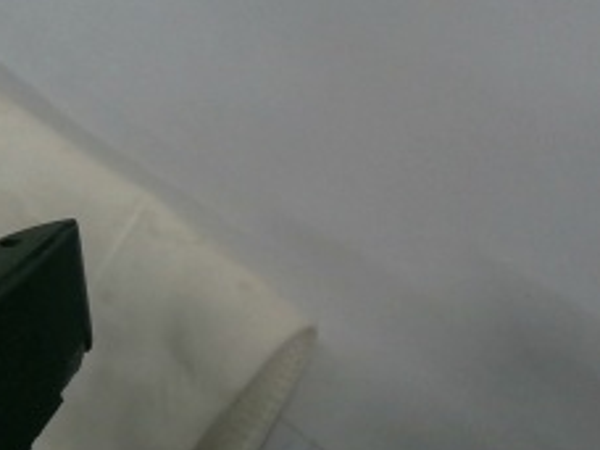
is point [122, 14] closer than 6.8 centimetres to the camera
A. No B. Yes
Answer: A
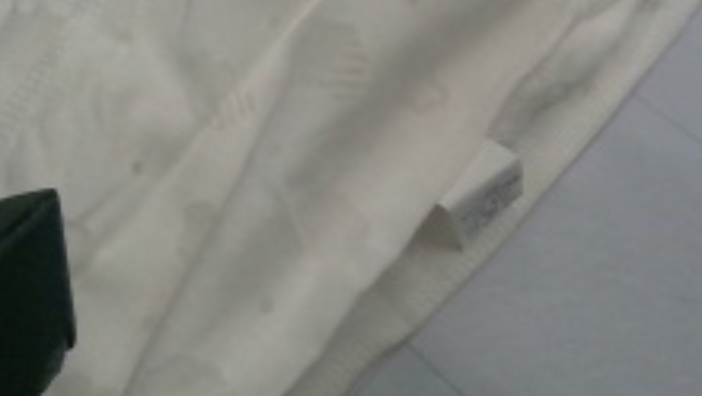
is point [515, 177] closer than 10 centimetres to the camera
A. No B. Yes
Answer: A
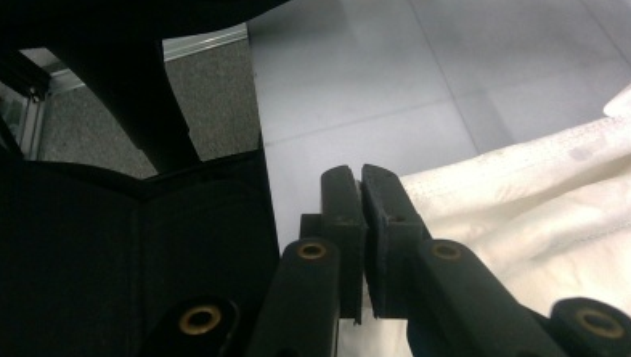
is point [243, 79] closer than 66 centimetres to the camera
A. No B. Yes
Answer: A
